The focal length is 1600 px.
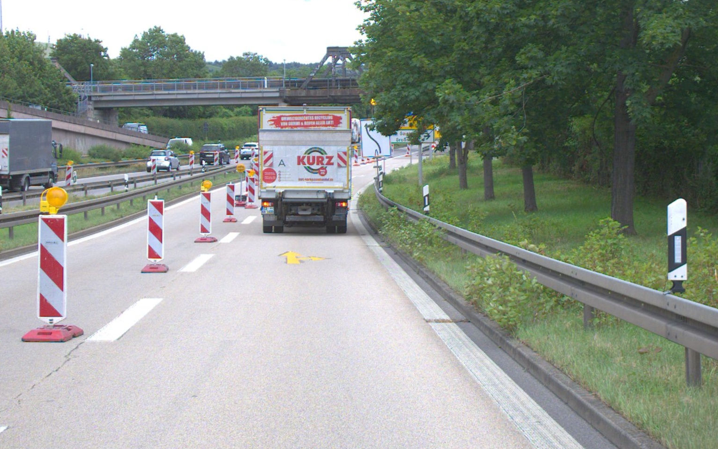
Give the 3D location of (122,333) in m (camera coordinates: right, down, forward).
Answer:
(-2.54, 1.16, 17.09)

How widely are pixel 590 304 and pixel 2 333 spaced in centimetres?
646

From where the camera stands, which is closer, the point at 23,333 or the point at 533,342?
the point at 533,342

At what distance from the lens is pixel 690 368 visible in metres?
11.9

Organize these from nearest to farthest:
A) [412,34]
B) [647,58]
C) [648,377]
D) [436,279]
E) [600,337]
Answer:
[648,377]
[600,337]
[436,279]
[647,58]
[412,34]

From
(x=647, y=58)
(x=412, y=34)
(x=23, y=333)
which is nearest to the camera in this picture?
(x=23, y=333)

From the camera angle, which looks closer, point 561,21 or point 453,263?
point 453,263

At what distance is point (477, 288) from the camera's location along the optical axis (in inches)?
817

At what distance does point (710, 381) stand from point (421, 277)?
631 inches

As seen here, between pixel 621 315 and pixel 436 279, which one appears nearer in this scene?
pixel 621 315

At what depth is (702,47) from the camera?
30.2 meters

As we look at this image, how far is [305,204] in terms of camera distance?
43.6 metres

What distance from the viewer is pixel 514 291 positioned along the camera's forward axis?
1613 cm

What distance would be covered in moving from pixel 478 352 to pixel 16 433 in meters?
6.22

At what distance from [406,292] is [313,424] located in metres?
12.7

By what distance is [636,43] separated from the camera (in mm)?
30707

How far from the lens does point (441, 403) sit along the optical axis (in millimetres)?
11818

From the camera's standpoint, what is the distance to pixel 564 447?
32.4 feet

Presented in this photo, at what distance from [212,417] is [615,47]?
19.5 meters

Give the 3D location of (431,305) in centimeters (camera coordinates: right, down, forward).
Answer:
(95, 106, 2118)

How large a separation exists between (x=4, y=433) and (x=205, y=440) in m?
1.33

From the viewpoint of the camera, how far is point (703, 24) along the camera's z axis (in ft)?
87.3

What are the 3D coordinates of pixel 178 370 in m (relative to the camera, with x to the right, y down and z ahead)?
(-1.55, 1.25, 13.74)
